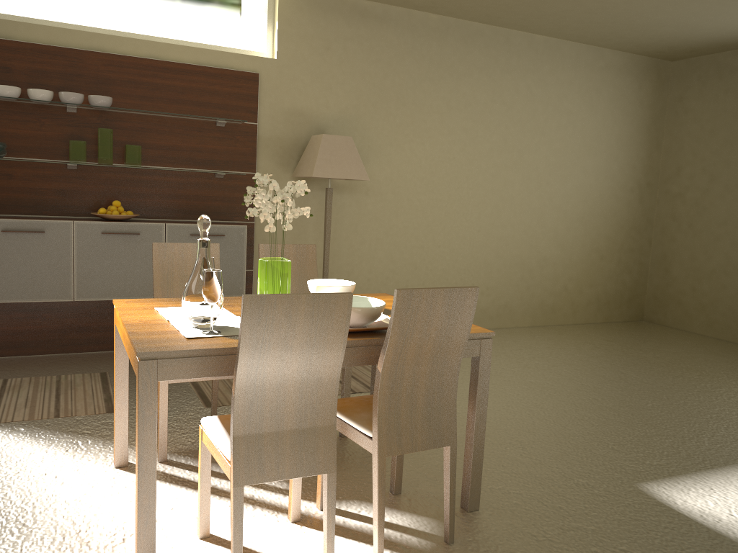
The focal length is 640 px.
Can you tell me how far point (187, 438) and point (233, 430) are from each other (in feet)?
4.91

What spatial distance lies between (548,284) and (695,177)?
2.00m

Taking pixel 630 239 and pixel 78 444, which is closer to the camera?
pixel 78 444

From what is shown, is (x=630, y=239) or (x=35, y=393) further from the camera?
(x=630, y=239)

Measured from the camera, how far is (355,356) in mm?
2399

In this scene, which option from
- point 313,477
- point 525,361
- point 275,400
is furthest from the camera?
point 525,361

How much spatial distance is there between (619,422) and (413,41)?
3.73 metres

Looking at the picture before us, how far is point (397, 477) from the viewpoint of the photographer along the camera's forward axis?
286 centimetres

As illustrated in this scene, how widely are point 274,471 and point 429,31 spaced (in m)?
4.83

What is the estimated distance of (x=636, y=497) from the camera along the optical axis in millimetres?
2973

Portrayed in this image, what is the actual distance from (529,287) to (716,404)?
2.55 m

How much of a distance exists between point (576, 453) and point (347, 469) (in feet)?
4.18

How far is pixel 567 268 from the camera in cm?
699

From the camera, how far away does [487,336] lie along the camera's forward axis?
105 inches

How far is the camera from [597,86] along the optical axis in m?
6.81

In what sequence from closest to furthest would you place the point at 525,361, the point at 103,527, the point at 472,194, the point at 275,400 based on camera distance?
1. the point at 275,400
2. the point at 103,527
3. the point at 525,361
4. the point at 472,194

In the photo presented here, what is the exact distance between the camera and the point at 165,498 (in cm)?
272

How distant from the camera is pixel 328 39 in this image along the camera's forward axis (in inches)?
215

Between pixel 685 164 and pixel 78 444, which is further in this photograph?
pixel 685 164

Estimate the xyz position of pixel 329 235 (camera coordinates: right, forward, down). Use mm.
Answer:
(-335, 5350, -341)

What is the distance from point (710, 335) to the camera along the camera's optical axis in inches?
269

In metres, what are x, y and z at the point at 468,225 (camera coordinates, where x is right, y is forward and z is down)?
(0.99, 6.34, -0.50)

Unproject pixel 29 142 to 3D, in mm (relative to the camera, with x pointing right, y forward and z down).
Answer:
(-2424, 4558, -954)
